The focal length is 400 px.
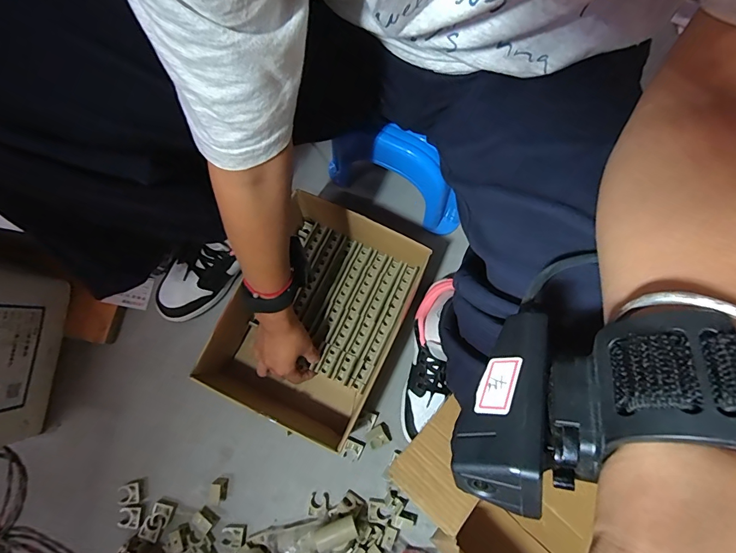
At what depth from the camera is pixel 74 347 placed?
635mm

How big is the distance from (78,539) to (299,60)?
0.716 meters

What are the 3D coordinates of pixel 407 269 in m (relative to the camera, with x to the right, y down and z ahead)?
(0.064, -0.012, 0.649)

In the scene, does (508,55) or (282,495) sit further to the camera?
(282,495)

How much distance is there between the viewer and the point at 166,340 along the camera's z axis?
2.139ft

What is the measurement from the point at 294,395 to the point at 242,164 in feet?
1.391

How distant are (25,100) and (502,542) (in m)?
0.670

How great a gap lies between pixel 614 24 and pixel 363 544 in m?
0.645

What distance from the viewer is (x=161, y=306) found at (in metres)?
0.621

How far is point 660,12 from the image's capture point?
0.821ft

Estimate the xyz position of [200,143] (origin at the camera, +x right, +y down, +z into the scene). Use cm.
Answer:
(-12.6, -10.0, 30.2)

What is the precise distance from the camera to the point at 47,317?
596 millimetres

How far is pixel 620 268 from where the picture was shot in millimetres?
158

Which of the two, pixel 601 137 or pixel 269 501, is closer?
pixel 601 137

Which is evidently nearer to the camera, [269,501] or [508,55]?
[508,55]

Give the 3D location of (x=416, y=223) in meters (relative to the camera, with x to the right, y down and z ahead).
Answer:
(0.086, -0.093, 0.710)

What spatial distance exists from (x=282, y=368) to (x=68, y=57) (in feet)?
1.288

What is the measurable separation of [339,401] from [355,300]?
0.159m

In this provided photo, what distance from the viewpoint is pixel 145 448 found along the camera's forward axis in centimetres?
60.4

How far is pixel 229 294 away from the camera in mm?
663

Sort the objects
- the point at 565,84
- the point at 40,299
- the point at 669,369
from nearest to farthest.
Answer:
the point at 669,369 < the point at 565,84 < the point at 40,299

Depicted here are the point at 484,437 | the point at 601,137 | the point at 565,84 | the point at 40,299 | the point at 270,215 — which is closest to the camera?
the point at 484,437

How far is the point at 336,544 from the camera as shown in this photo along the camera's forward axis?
21.35 inches
